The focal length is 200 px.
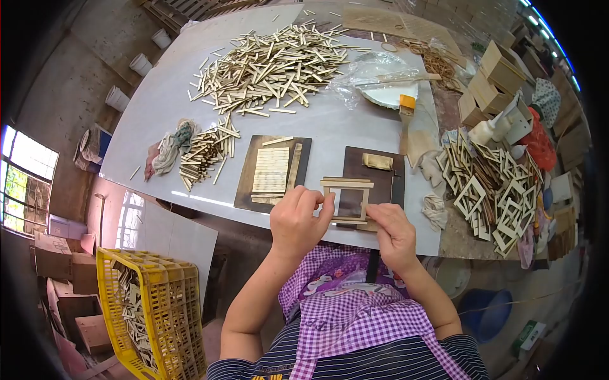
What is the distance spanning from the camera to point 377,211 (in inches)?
11.27

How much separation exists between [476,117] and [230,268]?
52.61 inches

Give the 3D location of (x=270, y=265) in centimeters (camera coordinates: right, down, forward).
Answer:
(-4.7, 11.6, 30.3)

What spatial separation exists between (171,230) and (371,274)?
0.802 meters

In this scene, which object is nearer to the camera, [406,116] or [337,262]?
[406,116]

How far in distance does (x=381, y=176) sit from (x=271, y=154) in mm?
264

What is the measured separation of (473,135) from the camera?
0.365 metres

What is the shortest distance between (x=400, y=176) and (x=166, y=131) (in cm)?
75.6

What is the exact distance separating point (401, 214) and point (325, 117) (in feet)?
1.034

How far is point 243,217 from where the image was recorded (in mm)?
440

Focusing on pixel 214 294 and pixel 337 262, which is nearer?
pixel 337 262

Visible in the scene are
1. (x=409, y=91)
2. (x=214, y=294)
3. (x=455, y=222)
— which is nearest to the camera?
(x=455, y=222)

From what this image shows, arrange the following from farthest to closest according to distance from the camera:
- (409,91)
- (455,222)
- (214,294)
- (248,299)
(214,294) → (409,91) → (455,222) → (248,299)

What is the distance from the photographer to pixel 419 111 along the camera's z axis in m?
0.442

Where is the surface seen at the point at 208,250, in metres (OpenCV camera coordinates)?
(-0.350, 0.219, 0.677)

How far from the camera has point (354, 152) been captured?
1.415 ft

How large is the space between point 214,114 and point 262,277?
51.1 centimetres

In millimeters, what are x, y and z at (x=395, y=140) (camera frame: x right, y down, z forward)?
(237, -134, 429)

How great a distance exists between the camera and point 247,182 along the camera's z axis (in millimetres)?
458

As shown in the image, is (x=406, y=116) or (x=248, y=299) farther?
(x=406, y=116)

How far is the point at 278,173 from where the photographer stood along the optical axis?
0.449 m

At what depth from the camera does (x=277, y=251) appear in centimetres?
29.7

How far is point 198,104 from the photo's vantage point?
571mm
